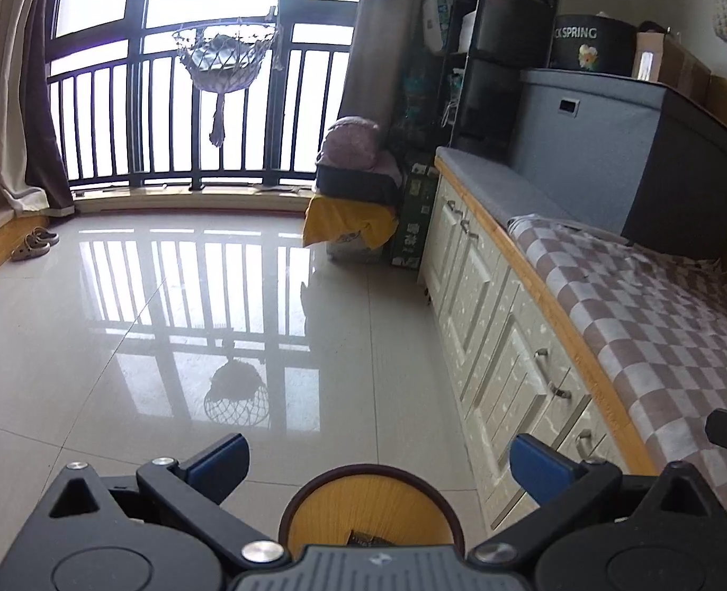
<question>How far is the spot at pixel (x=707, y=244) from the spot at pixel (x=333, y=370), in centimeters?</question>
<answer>~104.2 cm</answer>
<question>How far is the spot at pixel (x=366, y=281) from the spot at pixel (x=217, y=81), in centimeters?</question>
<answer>~95.9 cm</answer>
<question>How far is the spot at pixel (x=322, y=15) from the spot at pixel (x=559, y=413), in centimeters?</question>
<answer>~199.8 cm</answer>
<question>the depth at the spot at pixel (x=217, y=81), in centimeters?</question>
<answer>Looks like 118.1 cm.</answer>
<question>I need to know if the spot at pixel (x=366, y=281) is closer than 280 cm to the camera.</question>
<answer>Yes.</answer>
